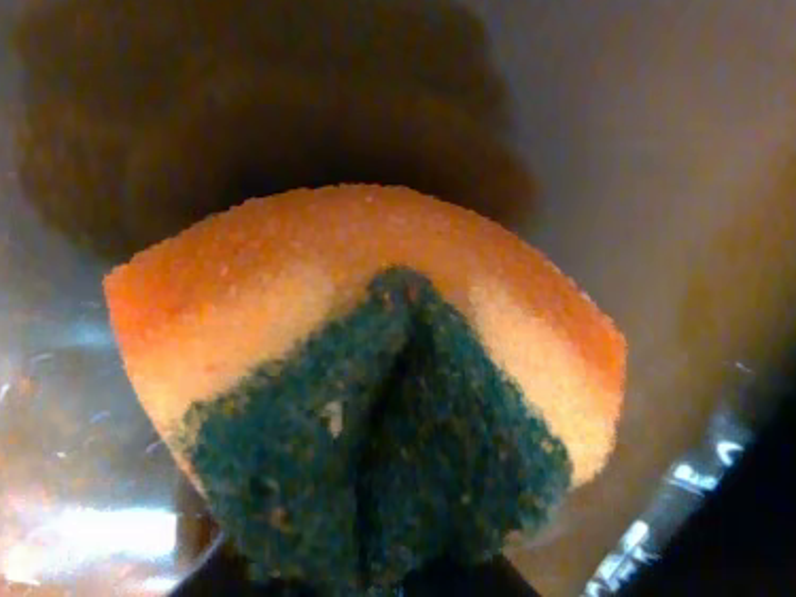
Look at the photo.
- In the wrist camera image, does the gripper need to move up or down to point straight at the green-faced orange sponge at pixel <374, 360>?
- Up in the wrist-cam view.
